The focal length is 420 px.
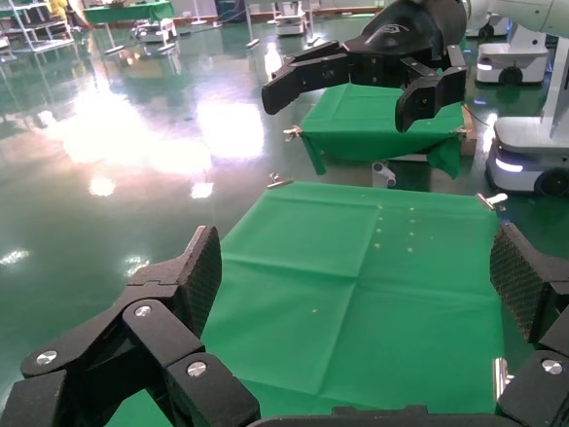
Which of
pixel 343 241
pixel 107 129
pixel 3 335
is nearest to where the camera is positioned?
pixel 343 241

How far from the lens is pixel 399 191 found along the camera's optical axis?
3.560 ft

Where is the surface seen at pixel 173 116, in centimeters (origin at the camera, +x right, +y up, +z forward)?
(-71.2, 63.4, 284.5)

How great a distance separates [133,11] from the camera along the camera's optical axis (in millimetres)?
5013

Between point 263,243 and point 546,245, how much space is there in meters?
1.101

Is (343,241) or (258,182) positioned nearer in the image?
(343,241)

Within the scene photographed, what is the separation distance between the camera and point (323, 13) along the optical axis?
17.807ft

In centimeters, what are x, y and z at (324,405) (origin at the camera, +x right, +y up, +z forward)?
(5.7, -27.1, 59.2)

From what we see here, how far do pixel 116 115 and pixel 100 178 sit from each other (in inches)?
37.03

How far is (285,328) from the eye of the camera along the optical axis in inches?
28.53

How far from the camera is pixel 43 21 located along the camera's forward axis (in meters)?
5.332

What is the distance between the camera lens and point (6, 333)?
51.83 inches

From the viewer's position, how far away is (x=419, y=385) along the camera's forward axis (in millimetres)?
596

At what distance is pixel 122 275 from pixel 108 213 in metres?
0.454

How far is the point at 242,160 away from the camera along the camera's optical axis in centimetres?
222.2

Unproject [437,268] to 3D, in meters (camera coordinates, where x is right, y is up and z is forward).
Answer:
(0.301, -0.109, 0.806)

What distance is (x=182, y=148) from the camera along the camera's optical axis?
2390 mm

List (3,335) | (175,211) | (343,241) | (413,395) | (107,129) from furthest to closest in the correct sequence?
(107,129) > (175,211) > (3,335) > (343,241) > (413,395)

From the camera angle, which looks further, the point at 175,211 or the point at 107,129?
the point at 107,129

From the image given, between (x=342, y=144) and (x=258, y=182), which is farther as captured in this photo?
(x=258, y=182)

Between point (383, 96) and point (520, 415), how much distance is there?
1.639m

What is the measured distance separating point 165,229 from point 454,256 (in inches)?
47.59

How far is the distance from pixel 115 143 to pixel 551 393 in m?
2.672
